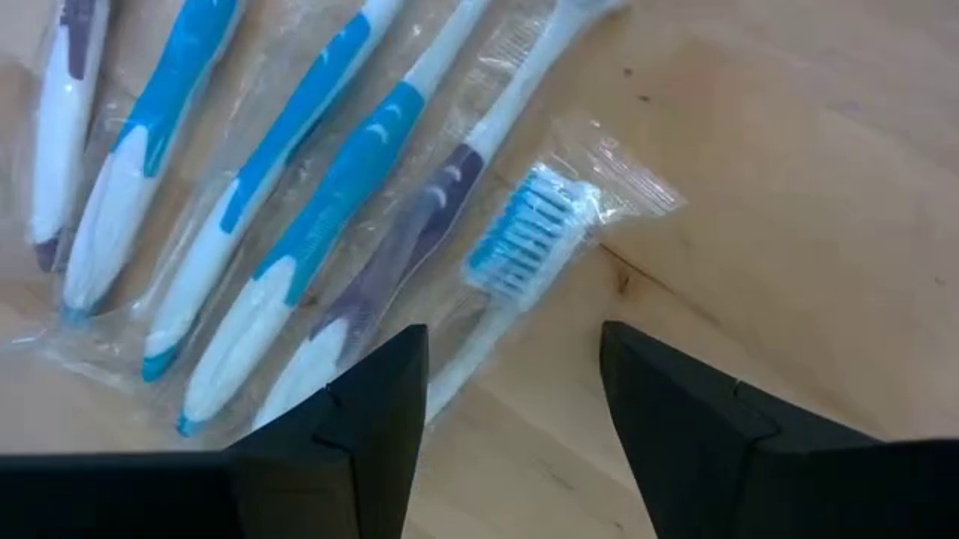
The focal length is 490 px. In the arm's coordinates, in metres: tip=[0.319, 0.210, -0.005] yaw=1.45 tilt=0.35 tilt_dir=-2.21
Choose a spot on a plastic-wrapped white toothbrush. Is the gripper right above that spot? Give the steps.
Plastic-wrapped white toothbrush: pixel (71, 72)
Going straight down, the gripper lands at: (532, 334)
Gap right in the image ≈ -0.124 m
Gap up in the image ≈ 0.064 m
Image right, in the arm's axes = (cos(yaw), sin(yaw)) = (cos(1.45), sin(1.45)) = (0.121, 0.993)
Image up, in the arm's axes = (-sin(yaw), cos(yaw)) = (-0.993, 0.121)
Move = gap right × image right + gap up × image up = -0.124 × (0.121, 0.993) + 0.064 × (-0.993, 0.121) = (-0.079, -0.115) m
Target = tip + move = (0.319, 0.210) + (-0.079, -0.115) = (0.240, 0.095) m
Distance to move = √((-0.079)² + (-0.115)²) = 0.140 m
Lined up (within 0.02 m)? 0.140 ≥ 0.02, so no
